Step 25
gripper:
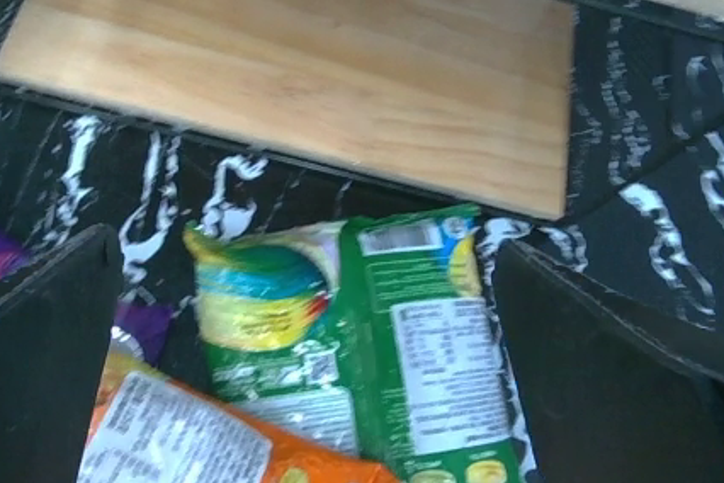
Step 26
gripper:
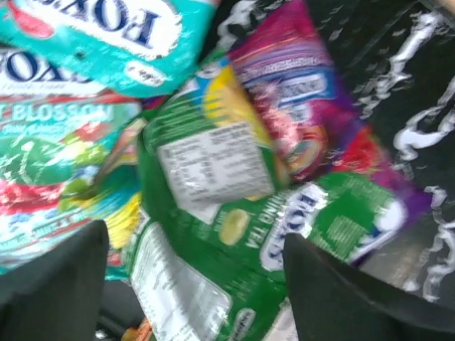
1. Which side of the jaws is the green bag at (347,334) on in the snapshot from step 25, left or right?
right
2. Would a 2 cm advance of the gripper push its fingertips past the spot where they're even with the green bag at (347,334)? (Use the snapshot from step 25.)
no
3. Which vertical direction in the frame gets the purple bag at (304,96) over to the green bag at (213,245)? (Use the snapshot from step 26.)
down
